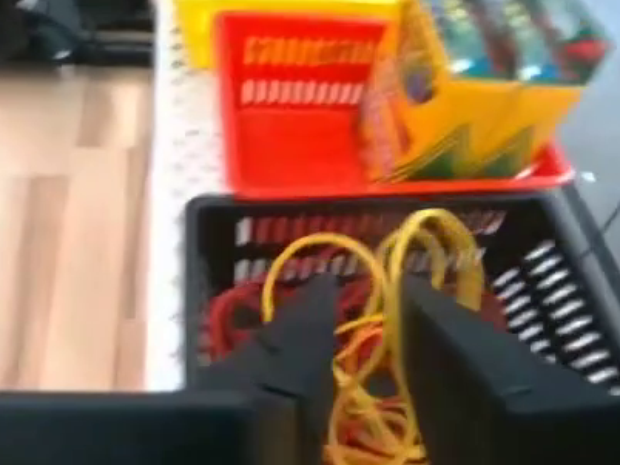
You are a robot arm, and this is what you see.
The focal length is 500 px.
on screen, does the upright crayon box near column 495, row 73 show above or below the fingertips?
Above
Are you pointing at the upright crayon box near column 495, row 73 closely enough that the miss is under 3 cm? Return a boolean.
False
